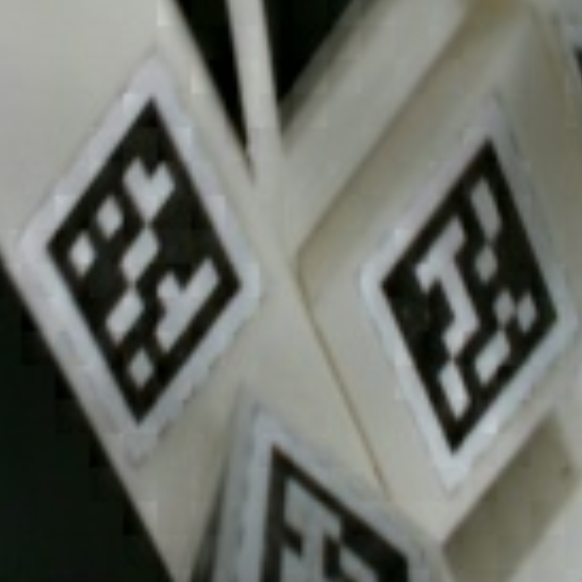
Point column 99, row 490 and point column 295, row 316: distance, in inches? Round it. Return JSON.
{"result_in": 5}
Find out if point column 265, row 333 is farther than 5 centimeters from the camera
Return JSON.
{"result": true}
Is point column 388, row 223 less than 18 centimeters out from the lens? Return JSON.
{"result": true}
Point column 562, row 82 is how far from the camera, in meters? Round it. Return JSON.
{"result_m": 0.10}
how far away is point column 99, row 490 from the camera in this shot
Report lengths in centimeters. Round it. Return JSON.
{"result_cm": 20}
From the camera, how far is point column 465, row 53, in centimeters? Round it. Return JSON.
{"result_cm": 10}
